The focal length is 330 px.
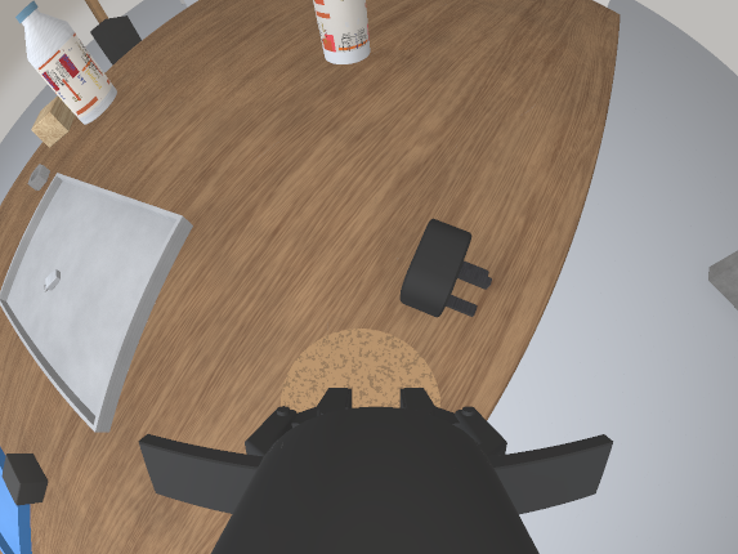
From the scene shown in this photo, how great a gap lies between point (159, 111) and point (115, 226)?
5.86 inches

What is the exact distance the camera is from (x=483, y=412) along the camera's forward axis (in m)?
0.163

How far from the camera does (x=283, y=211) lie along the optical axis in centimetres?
21.5

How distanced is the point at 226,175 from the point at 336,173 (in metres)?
0.090

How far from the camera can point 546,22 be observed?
0.297 metres

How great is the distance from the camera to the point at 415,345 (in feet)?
0.589

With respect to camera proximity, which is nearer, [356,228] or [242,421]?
[242,421]

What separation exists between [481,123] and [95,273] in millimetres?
345

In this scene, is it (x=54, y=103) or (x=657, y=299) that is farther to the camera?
(x=657, y=299)

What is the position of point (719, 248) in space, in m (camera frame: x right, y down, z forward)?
(1.532, -0.122, 0.831)

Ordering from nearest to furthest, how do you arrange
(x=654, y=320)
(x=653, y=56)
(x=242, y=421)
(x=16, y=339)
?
(x=242, y=421), (x=16, y=339), (x=654, y=320), (x=653, y=56)

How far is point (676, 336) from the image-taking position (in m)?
0.751

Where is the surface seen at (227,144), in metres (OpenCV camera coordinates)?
(-0.120, -0.112, 0.244)

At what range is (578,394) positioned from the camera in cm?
74.4

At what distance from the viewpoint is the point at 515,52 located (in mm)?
268

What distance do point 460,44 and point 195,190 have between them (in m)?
0.297

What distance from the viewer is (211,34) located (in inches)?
13.10
